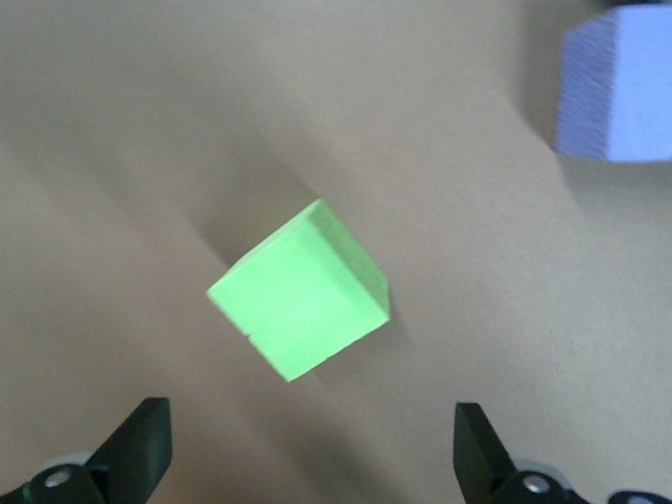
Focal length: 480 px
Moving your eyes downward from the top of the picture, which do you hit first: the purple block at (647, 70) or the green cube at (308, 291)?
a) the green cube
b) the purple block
b

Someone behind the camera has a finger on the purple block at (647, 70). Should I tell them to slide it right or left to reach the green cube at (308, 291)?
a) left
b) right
a

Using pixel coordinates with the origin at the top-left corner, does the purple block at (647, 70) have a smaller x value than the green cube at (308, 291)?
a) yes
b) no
b

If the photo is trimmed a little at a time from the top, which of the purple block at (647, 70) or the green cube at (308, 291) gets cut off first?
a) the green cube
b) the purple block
b

